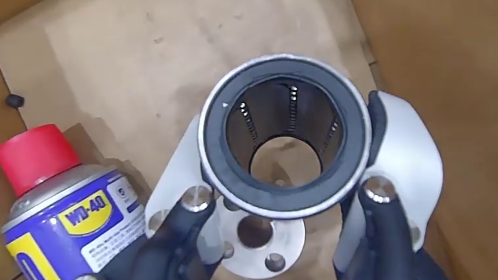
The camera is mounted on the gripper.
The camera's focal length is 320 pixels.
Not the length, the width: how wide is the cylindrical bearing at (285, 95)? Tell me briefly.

To grasp the cylindrical bearing at (285, 95), the gripper must open about 4.9 cm.

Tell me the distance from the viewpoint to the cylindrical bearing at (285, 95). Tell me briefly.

The range from the camera to the cylindrical bearing at (285, 95) is 10.6 cm.

